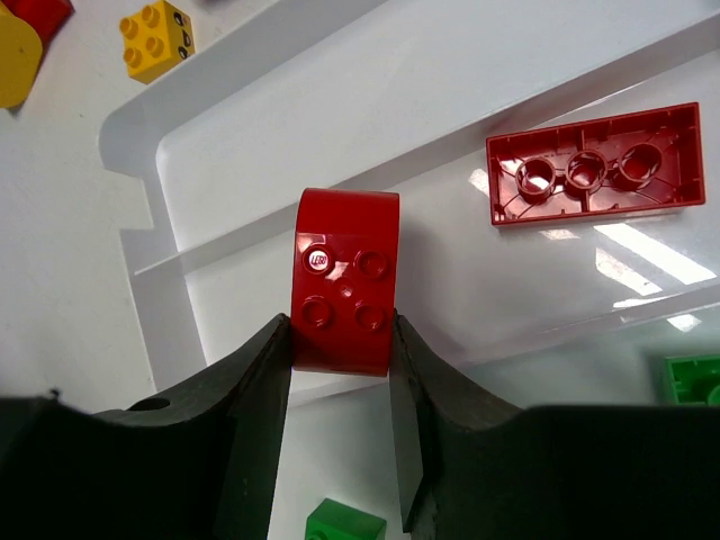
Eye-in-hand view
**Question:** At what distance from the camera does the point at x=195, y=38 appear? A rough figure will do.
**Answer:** Roughly 24 centimeters.

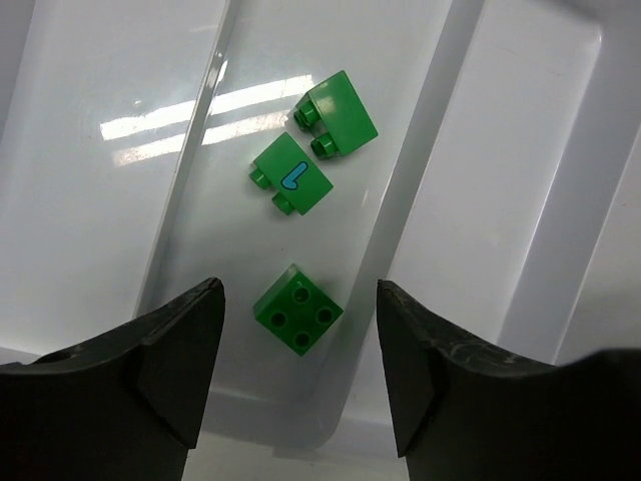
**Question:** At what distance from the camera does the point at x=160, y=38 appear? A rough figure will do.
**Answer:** Roughly 18 centimeters.

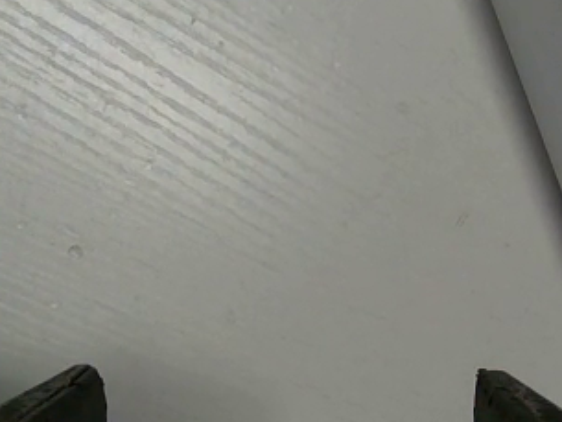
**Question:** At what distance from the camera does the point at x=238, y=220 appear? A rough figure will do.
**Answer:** Roughly 24 centimeters.

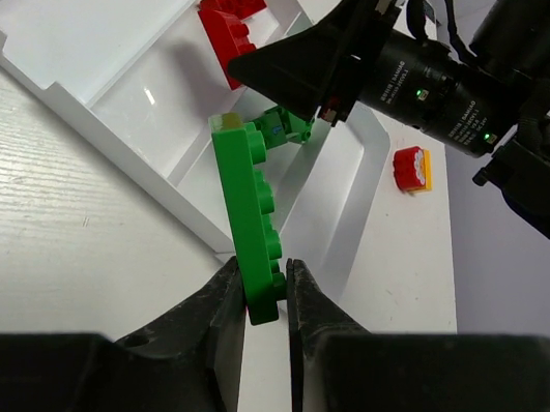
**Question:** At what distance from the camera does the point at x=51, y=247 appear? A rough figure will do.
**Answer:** Roughly 27 centimeters.

